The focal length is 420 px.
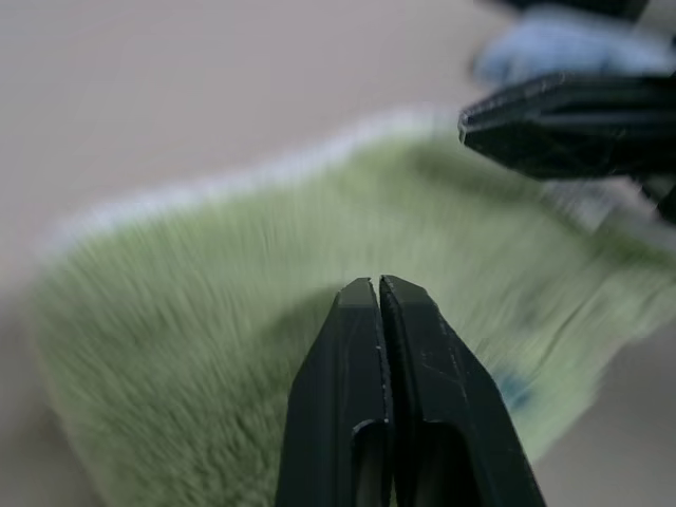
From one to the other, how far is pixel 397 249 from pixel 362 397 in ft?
0.22

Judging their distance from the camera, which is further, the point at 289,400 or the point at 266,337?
the point at 266,337

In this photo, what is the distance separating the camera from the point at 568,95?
120 millimetres

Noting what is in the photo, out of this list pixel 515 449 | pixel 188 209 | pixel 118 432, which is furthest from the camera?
pixel 188 209

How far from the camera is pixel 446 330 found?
0.238ft

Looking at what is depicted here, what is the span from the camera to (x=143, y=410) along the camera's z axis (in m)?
0.08

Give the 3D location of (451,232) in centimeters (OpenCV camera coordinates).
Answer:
(3.6, -0.7, 13.4)

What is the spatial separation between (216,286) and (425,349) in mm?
53

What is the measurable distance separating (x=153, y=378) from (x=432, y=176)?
105mm

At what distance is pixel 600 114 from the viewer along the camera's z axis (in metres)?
0.12

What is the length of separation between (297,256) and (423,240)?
4.2cm

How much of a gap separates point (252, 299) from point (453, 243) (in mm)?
66

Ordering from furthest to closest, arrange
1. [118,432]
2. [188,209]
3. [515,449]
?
[188,209] > [118,432] > [515,449]

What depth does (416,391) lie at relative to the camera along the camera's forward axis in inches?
2.41

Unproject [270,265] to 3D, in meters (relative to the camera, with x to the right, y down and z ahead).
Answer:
(-0.017, 0.003, 0.106)

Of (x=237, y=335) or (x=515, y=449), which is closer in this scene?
(x=515, y=449)

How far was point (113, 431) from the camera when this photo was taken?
7.8cm

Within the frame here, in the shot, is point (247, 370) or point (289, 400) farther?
point (247, 370)

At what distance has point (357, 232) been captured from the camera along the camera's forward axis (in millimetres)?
122

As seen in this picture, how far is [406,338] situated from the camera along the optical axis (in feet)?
0.23

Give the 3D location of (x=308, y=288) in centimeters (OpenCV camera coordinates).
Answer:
(-0.7, 0.8, 10.4)

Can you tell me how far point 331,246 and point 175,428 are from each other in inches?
2.30

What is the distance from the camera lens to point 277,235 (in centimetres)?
11.3
